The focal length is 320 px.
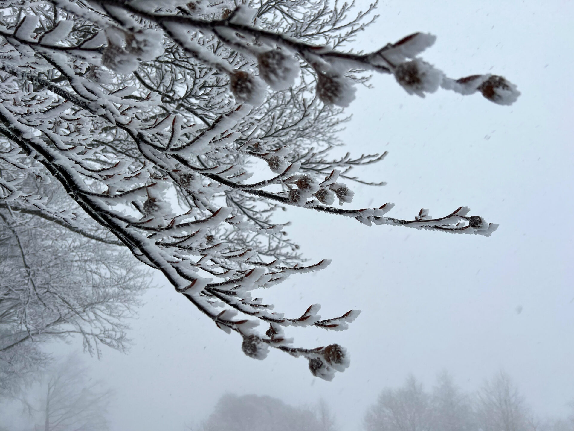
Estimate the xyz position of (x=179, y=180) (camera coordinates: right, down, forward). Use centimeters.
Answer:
(-44, -14, 132)

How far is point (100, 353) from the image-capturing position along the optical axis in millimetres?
7332

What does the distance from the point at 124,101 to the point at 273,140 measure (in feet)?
9.81

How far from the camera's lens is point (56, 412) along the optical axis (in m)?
20.4

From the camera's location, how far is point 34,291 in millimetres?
5195

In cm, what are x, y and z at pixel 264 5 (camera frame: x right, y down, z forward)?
(-30, -282, 429)

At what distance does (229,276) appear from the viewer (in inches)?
59.8

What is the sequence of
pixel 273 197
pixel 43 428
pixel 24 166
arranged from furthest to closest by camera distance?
pixel 43 428 > pixel 24 166 > pixel 273 197

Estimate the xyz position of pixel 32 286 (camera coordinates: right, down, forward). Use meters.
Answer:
(-4.38, 1.22, 5.49)

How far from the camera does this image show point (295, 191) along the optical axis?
1332 millimetres

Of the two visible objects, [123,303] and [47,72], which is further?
[123,303]

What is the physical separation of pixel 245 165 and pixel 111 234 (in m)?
3.16

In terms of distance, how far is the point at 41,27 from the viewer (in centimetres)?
384

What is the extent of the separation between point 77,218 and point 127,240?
4.41ft

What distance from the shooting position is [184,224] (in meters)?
1.05

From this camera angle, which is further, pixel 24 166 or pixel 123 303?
pixel 123 303

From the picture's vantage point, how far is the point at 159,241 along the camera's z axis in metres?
1.32

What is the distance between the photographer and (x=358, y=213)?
53.7 inches

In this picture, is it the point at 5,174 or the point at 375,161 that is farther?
the point at 5,174

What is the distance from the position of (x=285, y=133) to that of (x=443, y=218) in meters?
3.06

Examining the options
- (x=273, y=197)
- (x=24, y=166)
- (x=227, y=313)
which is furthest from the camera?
(x=24, y=166)

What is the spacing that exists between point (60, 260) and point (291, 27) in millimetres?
7250

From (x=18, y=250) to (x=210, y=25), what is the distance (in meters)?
10.6
